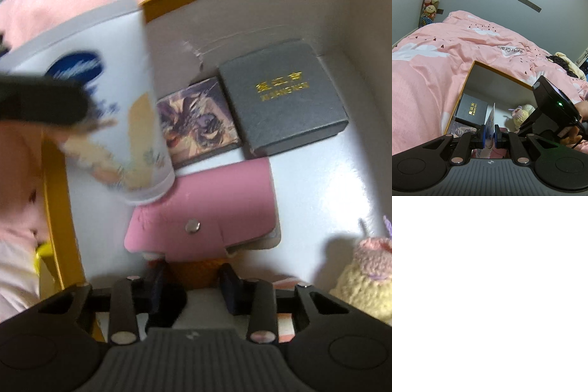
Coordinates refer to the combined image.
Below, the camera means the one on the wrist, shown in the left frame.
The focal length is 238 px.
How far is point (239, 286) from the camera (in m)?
0.096
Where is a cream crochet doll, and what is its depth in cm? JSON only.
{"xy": [387, 278], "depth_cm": 8.6}
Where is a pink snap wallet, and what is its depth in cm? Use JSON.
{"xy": [207, 211], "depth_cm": 14.4}
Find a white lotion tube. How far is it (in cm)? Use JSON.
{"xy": [122, 126], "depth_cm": 8.6}
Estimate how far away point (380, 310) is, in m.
0.085
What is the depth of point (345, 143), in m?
0.139
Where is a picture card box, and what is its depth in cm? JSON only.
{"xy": [198, 123], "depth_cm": 15.7}
